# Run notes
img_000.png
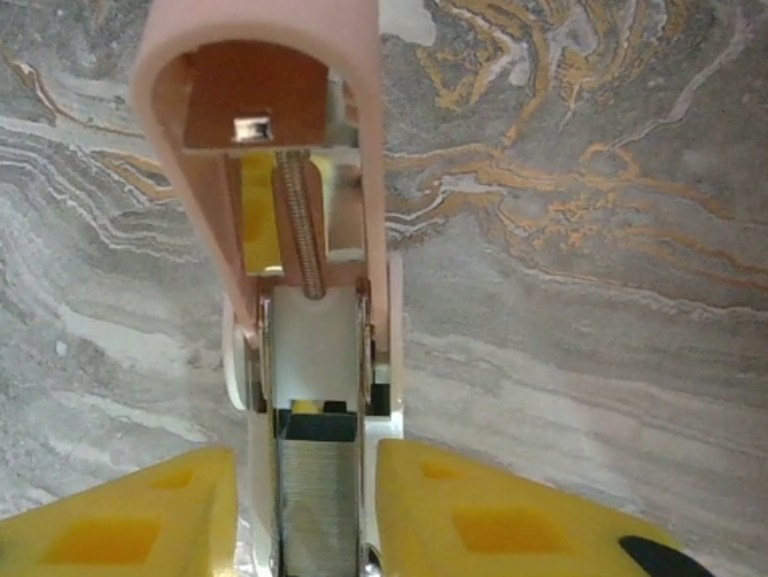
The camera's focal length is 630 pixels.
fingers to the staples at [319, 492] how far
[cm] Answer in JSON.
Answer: {"value_cm": 0.8}
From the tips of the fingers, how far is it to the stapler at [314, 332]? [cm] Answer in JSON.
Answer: {"value_cm": 2.1}
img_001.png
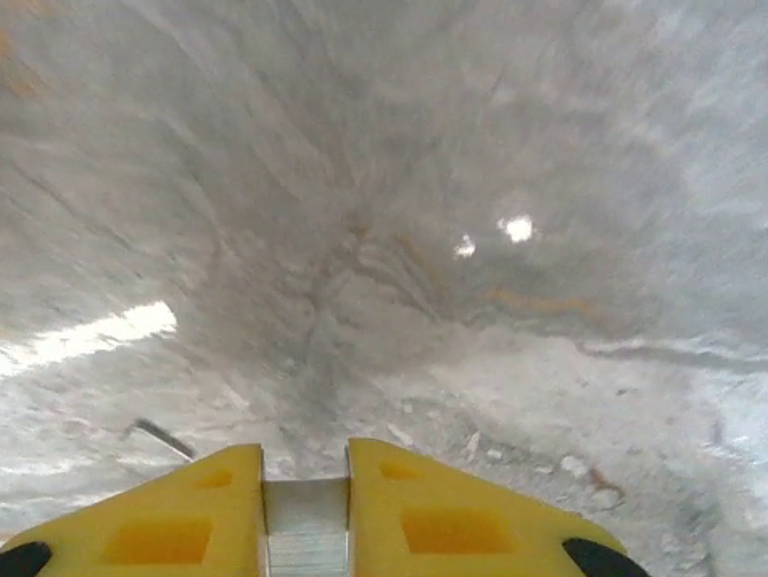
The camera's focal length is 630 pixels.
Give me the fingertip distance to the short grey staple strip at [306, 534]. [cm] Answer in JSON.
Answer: {"value_cm": 0.9}
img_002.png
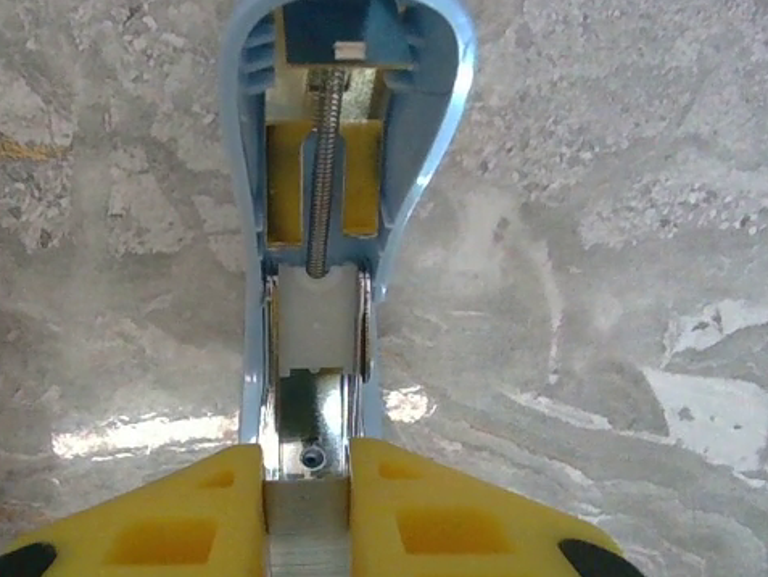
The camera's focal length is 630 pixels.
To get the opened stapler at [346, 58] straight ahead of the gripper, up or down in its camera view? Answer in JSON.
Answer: {"value": "up"}
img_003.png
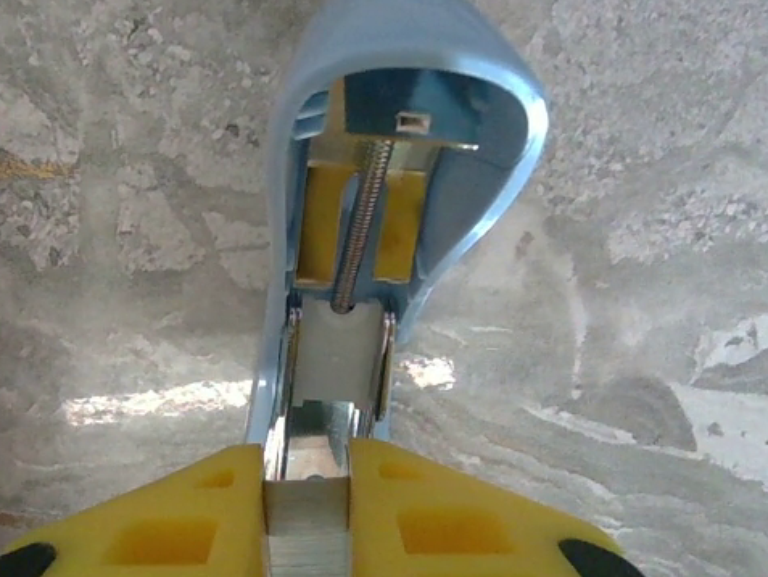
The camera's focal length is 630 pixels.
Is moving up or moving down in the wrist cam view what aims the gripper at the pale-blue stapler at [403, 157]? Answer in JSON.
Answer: {"value": "up"}
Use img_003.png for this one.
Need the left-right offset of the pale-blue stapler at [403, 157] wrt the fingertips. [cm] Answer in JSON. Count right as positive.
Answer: {"right_cm": 1.3}
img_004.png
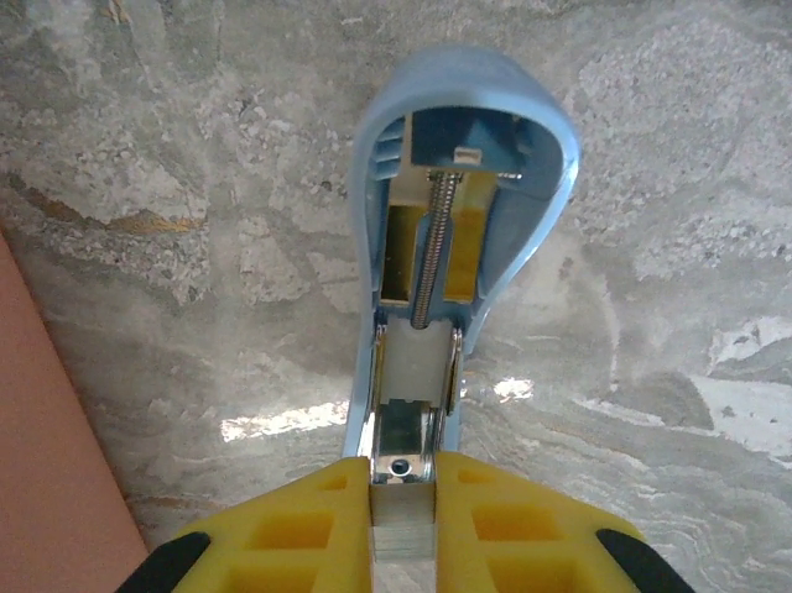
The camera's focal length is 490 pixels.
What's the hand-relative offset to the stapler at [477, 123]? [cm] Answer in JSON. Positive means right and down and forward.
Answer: {"right_cm": 1.0, "down_cm": -6.5, "forward_cm": 0.4}
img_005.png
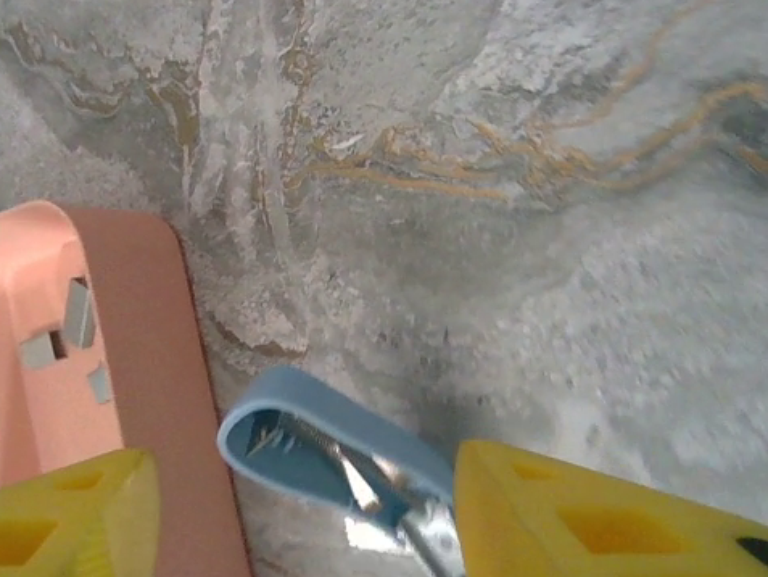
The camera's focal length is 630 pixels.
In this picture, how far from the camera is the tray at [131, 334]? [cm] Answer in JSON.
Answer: {"value_cm": 18.4}
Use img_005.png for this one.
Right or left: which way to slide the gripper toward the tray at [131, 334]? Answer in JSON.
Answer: {"value": "left"}
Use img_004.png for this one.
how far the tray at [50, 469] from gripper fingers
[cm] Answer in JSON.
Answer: {"value_cm": 7.1}
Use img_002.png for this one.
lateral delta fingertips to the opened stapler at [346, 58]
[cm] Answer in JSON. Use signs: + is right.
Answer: {"right_cm": 0.4}
